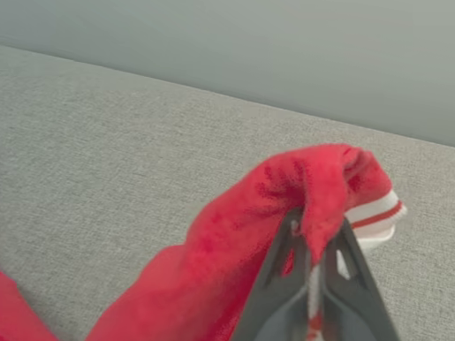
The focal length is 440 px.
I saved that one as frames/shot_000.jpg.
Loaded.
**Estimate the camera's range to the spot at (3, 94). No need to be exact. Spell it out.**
forty-two centimetres

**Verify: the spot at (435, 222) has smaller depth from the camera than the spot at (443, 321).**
no

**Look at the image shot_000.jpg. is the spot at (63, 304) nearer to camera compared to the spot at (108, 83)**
yes

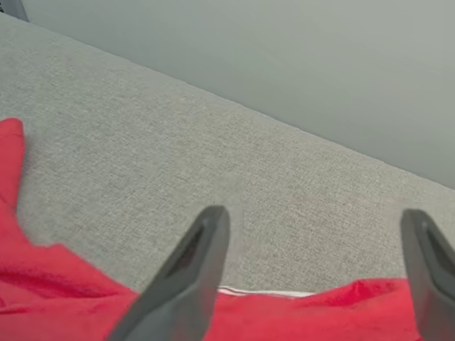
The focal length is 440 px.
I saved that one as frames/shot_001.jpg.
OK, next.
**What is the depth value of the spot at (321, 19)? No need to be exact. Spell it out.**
fifty-one centimetres

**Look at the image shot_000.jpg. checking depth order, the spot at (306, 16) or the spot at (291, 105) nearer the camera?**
the spot at (306, 16)

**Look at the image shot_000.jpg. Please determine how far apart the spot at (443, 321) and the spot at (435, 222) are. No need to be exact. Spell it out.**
eight centimetres

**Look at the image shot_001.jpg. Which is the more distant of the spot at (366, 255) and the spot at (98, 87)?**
the spot at (98, 87)

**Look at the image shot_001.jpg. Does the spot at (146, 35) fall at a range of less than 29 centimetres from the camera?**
no

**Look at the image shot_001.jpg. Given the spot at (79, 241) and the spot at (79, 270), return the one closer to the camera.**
the spot at (79, 270)

